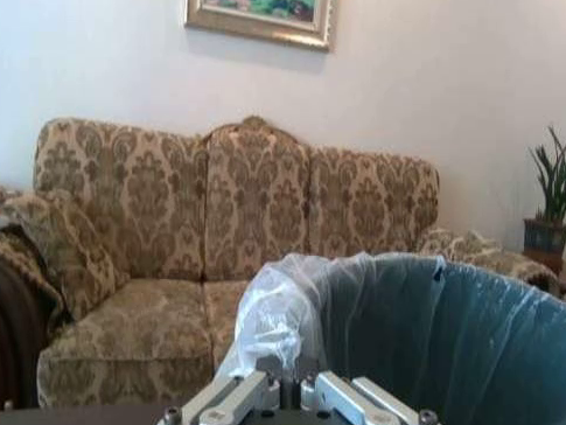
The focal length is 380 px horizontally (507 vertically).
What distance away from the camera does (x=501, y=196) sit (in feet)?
8.760

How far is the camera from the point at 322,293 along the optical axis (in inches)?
9.18

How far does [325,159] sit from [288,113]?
1.157 feet

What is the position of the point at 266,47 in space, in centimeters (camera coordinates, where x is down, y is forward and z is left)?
(-68.6, 213.9, 9.3)

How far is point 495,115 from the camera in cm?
258.7

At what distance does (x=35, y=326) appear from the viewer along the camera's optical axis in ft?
3.647

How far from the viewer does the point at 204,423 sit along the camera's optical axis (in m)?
0.133

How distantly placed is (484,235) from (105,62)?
2485mm

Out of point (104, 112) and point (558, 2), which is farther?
point (558, 2)

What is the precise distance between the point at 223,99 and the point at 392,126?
1.049 meters

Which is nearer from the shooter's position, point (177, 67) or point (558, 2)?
point (177, 67)

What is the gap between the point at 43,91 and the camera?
183.7 centimetres

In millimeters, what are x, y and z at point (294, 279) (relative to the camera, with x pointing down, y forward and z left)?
(31, 228, -7)

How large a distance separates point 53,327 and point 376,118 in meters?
1.900

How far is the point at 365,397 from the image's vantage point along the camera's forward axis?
15.7 cm

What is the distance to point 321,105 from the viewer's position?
2.251 m

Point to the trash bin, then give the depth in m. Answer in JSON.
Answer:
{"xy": [472, 366], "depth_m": 0.261}

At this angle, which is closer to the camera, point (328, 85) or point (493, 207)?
point (328, 85)
